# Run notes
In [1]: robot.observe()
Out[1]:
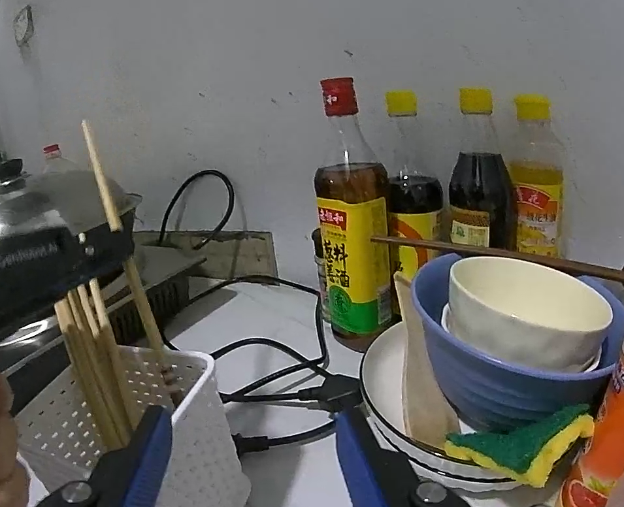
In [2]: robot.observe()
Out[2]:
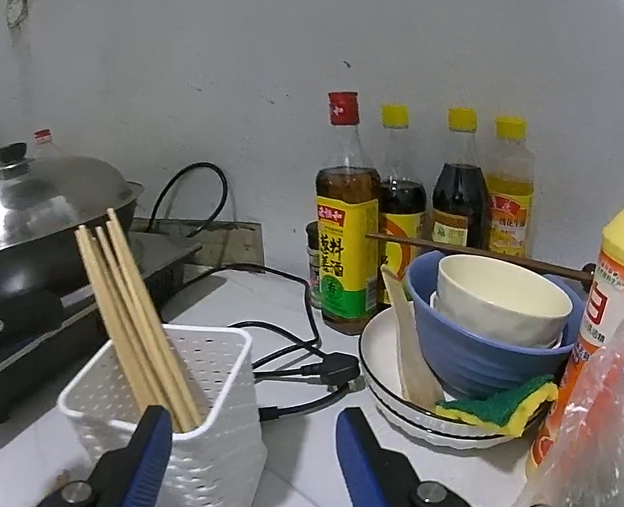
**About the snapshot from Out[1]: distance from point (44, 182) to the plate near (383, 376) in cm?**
41.7 cm.

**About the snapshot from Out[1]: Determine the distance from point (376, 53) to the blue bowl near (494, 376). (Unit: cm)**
35.7 cm.

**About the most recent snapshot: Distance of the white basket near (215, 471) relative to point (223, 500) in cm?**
3.2 cm.

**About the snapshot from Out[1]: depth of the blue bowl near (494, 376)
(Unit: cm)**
19.3 cm.

